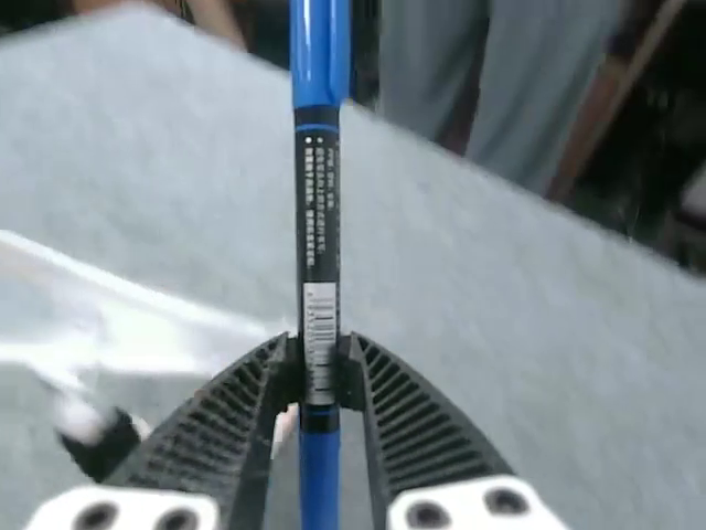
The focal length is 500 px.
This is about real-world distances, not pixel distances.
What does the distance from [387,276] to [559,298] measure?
0.131 m

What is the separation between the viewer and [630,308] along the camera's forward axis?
1.242ft

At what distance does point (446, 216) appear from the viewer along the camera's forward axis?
1.370ft

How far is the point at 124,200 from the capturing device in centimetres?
38.6

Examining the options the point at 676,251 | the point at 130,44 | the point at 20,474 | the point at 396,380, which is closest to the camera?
the point at 396,380

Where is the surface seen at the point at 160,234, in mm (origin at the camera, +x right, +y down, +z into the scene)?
(-137, -18, 370)

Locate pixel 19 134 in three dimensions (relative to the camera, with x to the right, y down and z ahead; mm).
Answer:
(-271, -104, 416)

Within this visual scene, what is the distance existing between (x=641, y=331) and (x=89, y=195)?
423mm

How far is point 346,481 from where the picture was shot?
282 mm

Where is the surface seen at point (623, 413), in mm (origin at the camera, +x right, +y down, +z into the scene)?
(178, 99, 324)

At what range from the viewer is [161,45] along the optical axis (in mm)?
527

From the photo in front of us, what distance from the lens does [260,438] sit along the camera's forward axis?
0.096 m

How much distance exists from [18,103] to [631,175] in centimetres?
144.2

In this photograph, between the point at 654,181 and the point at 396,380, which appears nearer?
the point at 396,380

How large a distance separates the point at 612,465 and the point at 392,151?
0.300 metres

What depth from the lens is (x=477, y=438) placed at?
0.293 ft

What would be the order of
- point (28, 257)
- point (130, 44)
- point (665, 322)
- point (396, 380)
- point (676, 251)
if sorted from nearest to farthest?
point (396, 380), point (28, 257), point (665, 322), point (130, 44), point (676, 251)

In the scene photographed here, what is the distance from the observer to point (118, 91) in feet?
1.541

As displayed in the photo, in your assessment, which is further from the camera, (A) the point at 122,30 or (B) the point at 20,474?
(A) the point at 122,30

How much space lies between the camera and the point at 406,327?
13.58 inches

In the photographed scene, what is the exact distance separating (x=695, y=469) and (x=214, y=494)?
340 millimetres

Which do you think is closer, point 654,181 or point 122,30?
point 122,30

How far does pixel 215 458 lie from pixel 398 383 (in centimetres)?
4.2
